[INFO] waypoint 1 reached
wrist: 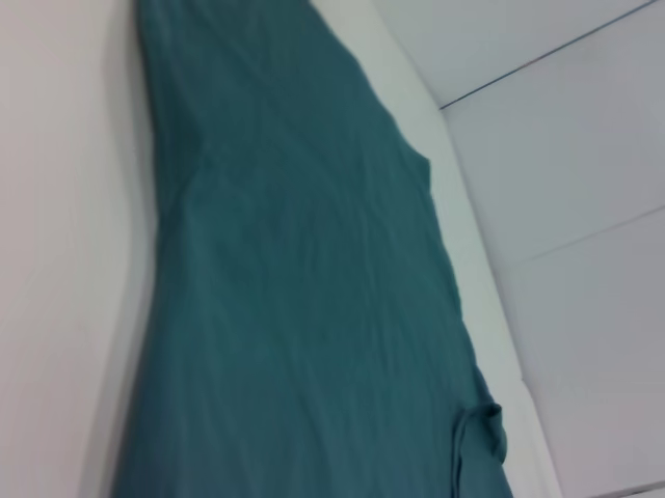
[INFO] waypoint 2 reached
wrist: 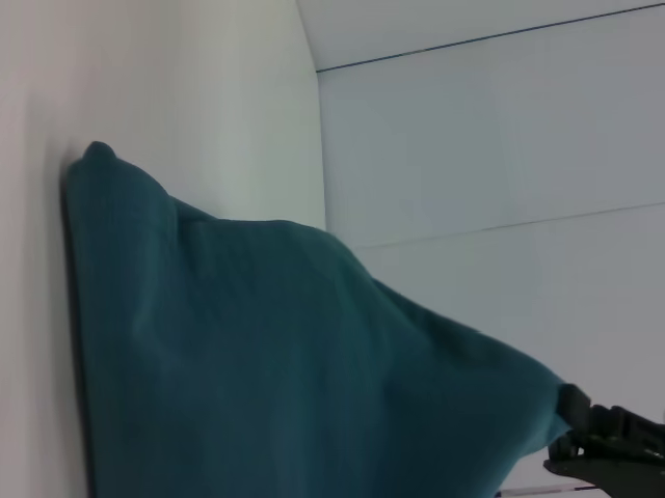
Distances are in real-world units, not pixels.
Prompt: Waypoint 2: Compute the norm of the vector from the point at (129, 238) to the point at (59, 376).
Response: 60 millimetres.

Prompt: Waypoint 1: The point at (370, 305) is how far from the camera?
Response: 490 millimetres.

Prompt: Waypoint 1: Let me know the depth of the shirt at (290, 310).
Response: 368 millimetres.

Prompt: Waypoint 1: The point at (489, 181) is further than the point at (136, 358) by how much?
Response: 886 millimetres.

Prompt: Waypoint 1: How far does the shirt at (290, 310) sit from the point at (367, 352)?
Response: 101 millimetres.

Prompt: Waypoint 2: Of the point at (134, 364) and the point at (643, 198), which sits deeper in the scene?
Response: The point at (643, 198).

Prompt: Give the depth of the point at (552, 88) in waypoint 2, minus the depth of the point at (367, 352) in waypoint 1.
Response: 583 millimetres.

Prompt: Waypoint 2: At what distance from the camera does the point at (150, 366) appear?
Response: 249 millimetres.

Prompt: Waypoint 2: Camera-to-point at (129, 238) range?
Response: 259 millimetres.

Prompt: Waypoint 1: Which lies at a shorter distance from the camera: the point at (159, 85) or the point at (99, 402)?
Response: The point at (99, 402).

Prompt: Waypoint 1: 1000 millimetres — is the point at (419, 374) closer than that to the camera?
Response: Yes.

